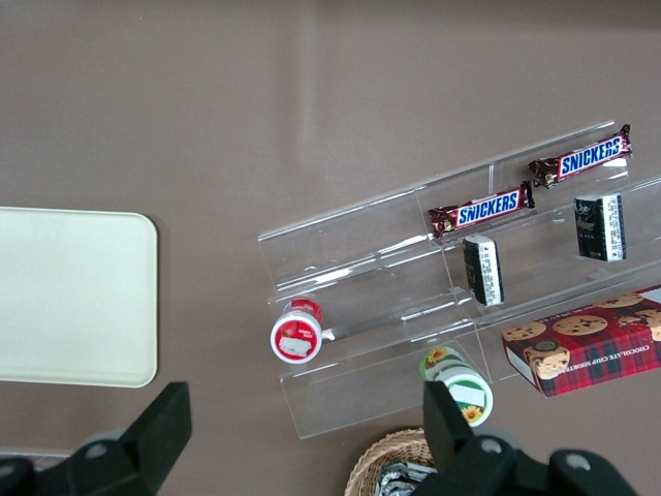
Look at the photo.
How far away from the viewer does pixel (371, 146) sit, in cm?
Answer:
57.2 centimetres.
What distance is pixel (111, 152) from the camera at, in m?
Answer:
0.583 metres.
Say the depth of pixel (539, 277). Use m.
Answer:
0.581 metres.
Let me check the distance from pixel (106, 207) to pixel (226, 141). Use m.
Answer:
0.198 metres.
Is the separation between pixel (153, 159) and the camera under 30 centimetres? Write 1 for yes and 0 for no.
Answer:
0
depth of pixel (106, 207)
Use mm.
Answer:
590 millimetres.
